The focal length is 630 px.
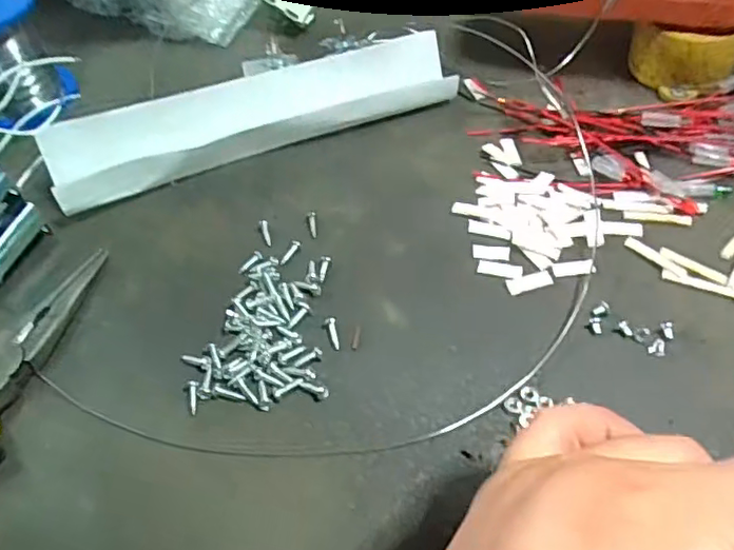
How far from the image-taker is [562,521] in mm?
123

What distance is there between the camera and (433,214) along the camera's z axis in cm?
32.1

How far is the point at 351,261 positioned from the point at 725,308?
0.168 m

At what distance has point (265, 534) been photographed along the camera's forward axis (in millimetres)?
231

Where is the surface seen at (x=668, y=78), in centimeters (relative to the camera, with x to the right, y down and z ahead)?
(17.0, -11.1, 35.3)

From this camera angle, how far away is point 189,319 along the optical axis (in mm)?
290

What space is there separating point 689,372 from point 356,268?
0.490 feet

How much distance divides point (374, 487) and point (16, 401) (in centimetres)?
15.5

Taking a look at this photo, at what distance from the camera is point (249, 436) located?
0.826 ft

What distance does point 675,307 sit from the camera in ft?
0.902

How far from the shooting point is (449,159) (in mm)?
346

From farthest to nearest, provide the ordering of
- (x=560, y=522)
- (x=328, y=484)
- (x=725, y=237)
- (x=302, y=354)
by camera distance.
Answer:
(x=725, y=237)
(x=302, y=354)
(x=328, y=484)
(x=560, y=522)

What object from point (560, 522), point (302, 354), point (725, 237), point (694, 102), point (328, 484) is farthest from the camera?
point (694, 102)

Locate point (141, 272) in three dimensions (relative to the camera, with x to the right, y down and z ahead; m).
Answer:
(-0.111, -0.001, 0.309)

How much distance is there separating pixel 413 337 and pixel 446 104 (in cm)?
16.6

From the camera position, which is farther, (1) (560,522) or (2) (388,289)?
(2) (388,289)

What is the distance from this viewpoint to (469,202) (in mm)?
322

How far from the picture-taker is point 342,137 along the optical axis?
1.200 feet

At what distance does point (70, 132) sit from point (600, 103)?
293mm

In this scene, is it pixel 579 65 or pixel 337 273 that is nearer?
pixel 337 273

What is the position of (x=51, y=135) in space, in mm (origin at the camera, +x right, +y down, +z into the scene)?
(-162, -72, 322)

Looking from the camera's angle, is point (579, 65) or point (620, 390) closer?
point (620, 390)

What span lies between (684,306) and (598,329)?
4.2 cm
